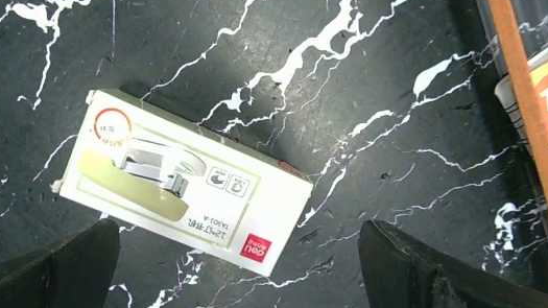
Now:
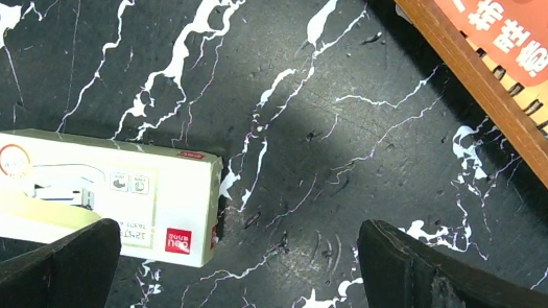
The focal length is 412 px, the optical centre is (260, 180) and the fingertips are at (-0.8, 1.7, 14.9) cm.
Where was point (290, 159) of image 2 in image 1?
[360, 191]
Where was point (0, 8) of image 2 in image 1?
out of view
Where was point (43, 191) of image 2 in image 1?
[134, 166]
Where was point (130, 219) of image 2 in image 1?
[216, 216]
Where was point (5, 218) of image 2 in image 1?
[80, 181]
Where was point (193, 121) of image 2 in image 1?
[284, 131]
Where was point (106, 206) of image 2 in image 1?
[196, 197]
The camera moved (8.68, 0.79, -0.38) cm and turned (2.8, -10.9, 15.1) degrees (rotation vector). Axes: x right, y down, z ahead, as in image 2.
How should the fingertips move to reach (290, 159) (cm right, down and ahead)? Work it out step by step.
In image 1: (360, 191)
Lens distortion: small
With the camera's turn undone = (360, 191) rotated by (-2.8, 10.9, -15.1) degrees = (449, 173)
Parallax in x = 449 - 290 = 159 px
Pixels from centre = 449 - 260 = 189 px
Depth = (focal length × move right - pixels from centre × move ahead) / parallax = (412 × 8.68 - 189 × (-0.38)) / 159 = (3576.16 - (-71.82)) / 159 = 3647.98 / 159 = 22.9 cm
Right of the camera = (x - centre x) × depth / focal length = (290 - 260) × 22.9 / 412 = 1.7 cm
Down from the camera = (y - centre y) × depth / focal length = (159 - 180) × 22.9 / 412 = -1.2 cm
From the fingertips = (right, down, depth) - fingertips = (1.7, -1.2, 22.9) - (-0.8, 1.7, 14.9) = (2.5, -2.9, 8.0) cm
Between the fingers? no
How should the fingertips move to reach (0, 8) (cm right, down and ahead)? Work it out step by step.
In image 1: out of view, so can't triangulate
Depth ≈ 22.3 cm
Right of the camera ≈ -14.3 cm
Down from the camera ≈ -9.4 cm
From the fingertips = (right, down, depth) - fingertips = (-14.3, -9.4, 22.3) - (-0.8, 1.7, 14.9) = (-13.5, -11.1, 7.4) cm
Between the fingers? no
